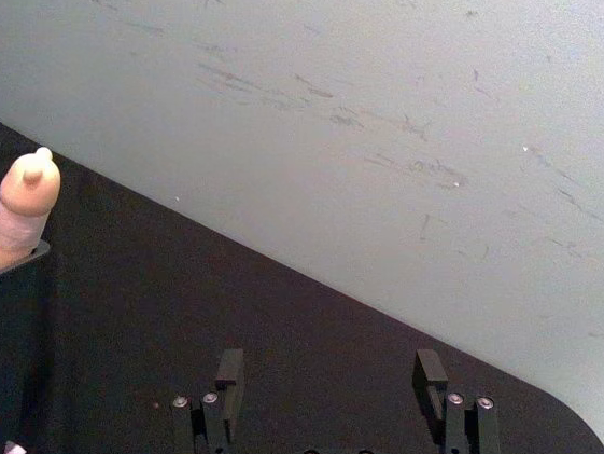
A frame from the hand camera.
**How far away from the viewer does the point at x=371, y=31 sit?**
36.0 centimeters

**What's the distance to the point at x=394, y=57 from the camera position?**
36.2 centimeters

**How much distance separates the camera from the point at x=532, y=279?**
39.3 centimeters

**need distance the point at x=462, y=132 to the point at x=577, y=249**
14.8 centimeters

**Please report the distance between the lens and the point at x=354, y=94.**
38.3 centimeters

**What is the depth value of the point at x=518, y=299?**
40.3 centimeters

**what depth is the point at x=577, y=249 at**
37.1 centimeters

